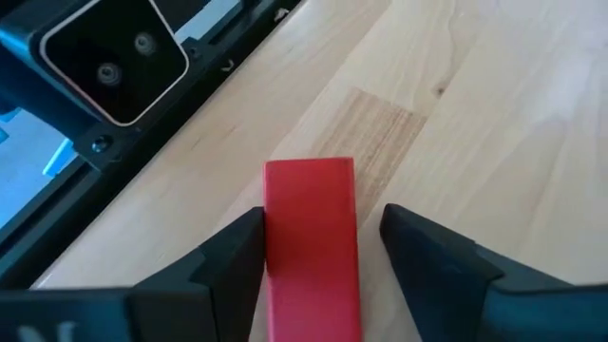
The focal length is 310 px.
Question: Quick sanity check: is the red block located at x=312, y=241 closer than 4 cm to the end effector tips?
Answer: yes

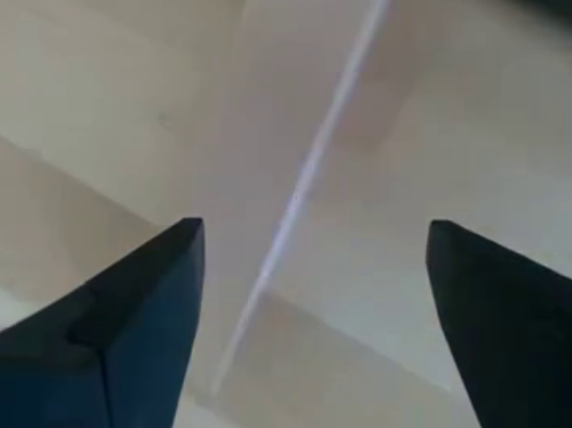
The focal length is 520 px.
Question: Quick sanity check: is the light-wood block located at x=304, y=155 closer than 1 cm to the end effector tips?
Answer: no

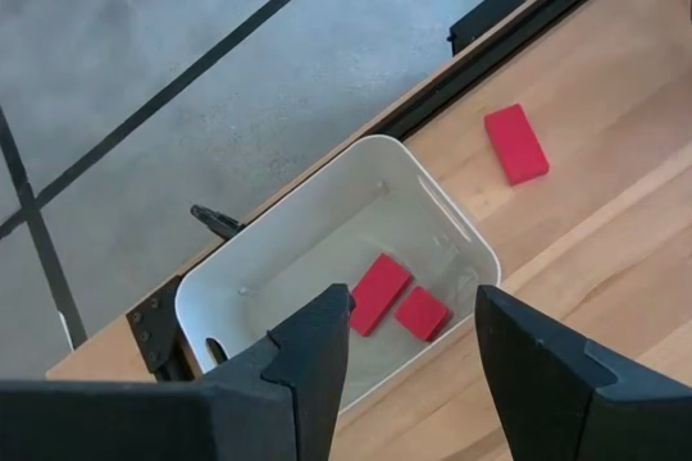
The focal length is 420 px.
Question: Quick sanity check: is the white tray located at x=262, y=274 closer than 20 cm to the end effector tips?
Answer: no

